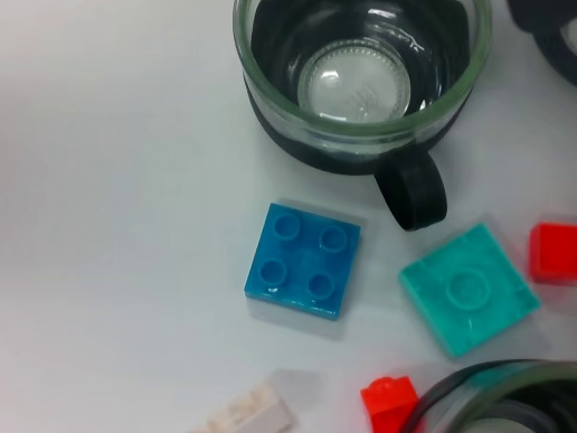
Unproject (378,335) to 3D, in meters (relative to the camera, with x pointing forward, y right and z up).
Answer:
(0.217, 0.029, -0.038)

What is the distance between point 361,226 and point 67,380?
0.354 ft

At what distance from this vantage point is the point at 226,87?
0.807ft

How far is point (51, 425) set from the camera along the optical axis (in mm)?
213

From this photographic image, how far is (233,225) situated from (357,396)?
0.07 metres

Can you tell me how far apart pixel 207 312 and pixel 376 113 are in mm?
91

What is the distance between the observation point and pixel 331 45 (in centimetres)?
24.5

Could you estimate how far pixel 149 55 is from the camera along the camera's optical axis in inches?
9.88

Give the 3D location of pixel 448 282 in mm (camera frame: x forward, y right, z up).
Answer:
(213, 50, -21)

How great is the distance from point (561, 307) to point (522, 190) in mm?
40

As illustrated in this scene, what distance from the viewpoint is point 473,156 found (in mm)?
234

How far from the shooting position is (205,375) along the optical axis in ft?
0.71

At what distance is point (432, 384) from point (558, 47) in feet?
0.38

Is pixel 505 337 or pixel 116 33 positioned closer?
pixel 505 337

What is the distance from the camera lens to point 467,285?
21.2cm

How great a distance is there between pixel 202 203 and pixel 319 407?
7.9 cm

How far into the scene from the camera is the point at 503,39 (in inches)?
9.69

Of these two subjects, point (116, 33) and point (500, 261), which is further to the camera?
point (116, 33)

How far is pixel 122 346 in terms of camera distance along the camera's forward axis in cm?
22.0

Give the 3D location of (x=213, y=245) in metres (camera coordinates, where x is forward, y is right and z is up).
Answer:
(0.229, -0.026, -0.010)

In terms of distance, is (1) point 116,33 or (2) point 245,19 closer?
(2) point 245,19
